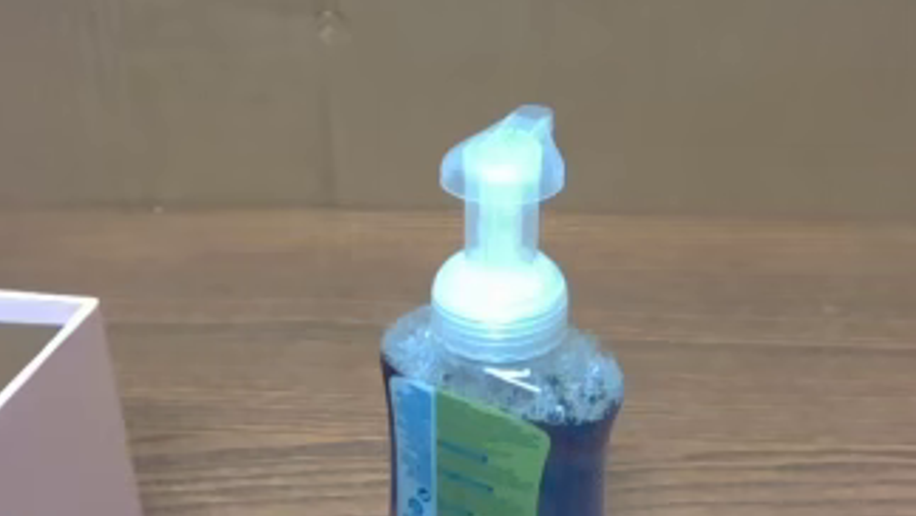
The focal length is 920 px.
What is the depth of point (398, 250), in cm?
58.1
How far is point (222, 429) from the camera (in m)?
0.42
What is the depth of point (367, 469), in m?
0.39
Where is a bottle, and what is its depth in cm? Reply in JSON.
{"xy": [503, 381], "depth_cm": 27.6}
